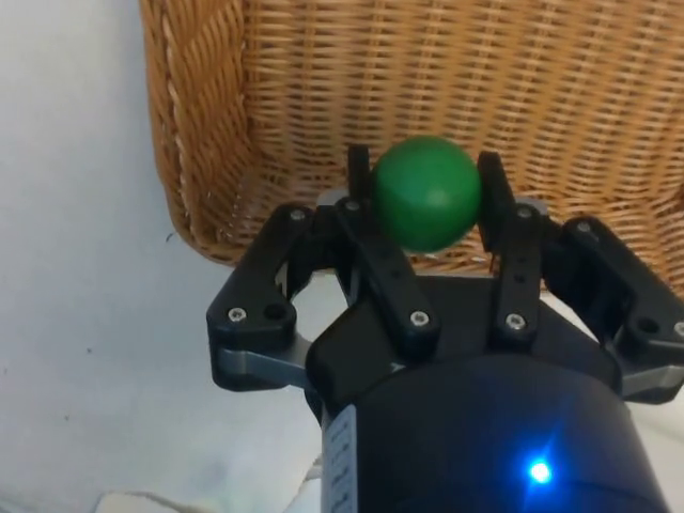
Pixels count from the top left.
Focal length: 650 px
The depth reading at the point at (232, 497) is 579 mm.
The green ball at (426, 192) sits 198 mm from the camera.
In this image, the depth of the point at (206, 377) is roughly 479 mm.
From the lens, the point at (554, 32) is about 300 mm away.
